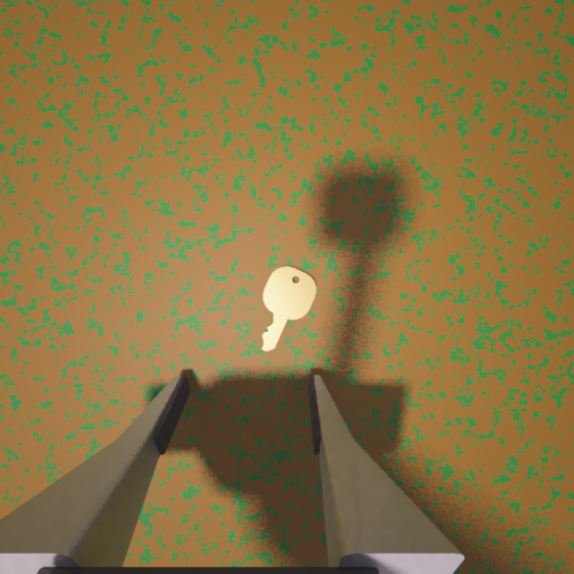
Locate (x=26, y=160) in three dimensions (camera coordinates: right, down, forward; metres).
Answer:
(-0.135, -0.065, 0.129)

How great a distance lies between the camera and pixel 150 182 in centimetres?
13.0

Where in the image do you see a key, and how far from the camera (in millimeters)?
(286, 300), 129 millimeters

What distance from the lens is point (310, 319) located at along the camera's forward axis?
0.133 metres

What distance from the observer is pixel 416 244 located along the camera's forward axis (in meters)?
0.132

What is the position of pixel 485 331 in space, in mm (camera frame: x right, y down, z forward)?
(107, 24, 134)

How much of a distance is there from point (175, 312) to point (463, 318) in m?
0.154

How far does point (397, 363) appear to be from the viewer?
5.30 inches

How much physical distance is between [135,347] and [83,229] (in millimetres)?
68

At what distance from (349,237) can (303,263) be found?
2.8 centimetres

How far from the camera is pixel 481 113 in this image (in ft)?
0.425

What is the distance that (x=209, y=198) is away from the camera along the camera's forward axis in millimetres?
130

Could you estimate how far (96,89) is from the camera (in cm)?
12.8

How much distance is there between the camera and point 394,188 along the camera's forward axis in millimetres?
131

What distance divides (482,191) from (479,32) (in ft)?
0.263
